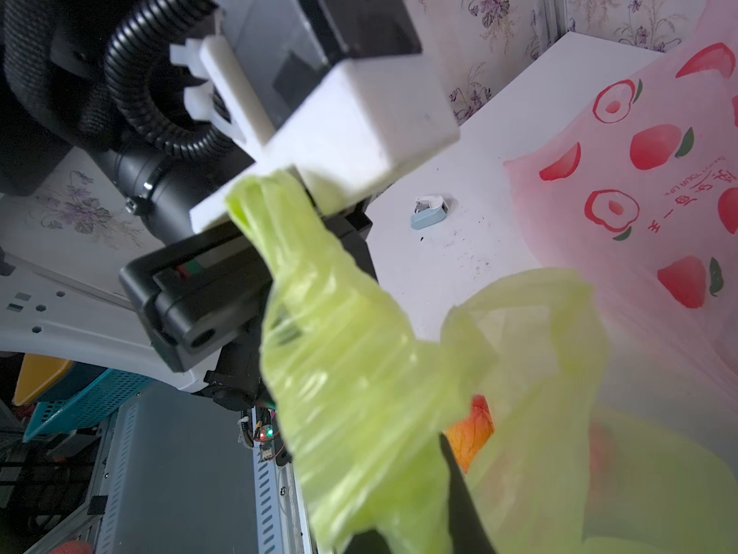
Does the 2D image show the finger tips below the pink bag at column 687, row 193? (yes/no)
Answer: Yes
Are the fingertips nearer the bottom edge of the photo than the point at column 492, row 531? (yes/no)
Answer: No
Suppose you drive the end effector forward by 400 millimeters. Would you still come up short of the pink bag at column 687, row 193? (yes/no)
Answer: No
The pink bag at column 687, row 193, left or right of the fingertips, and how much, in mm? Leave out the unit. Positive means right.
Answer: 309
